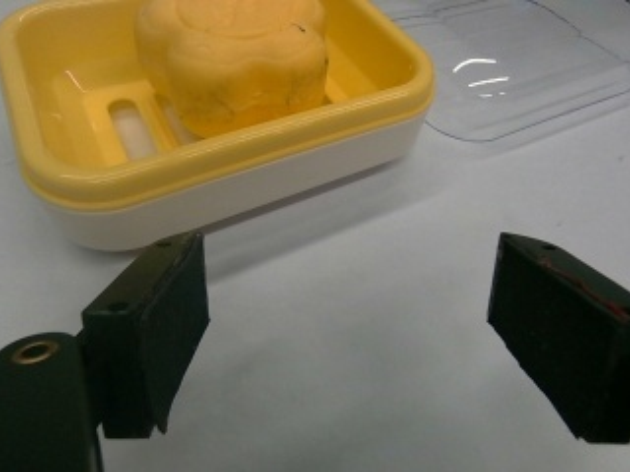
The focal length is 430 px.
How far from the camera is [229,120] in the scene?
0.133 m

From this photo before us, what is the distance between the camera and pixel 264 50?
0.413 ft

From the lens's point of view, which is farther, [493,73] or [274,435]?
[493,73]

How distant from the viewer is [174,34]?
0.416 ft

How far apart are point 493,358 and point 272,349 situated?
0.064 meters

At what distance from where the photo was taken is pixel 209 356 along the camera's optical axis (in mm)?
117

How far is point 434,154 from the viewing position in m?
0.171

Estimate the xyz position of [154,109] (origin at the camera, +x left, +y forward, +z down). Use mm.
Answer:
(60, 158, -47)

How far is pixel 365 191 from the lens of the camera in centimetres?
15.6

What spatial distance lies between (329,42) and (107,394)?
16.1cm

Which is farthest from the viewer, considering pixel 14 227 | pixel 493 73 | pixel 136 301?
pixel 493 73

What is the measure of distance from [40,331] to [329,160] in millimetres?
97

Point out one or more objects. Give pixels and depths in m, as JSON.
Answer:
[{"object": "lumpy orange-yellow soap bar", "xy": [231, 59], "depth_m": 0.123}]

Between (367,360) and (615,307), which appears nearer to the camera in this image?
(615,307)

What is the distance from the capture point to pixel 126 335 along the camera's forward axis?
64 millimetres

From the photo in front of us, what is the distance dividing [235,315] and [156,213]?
37mm

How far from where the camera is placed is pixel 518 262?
0.087 m

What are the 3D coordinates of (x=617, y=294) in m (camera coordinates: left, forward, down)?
(-0.050, 0.071, 0.010)
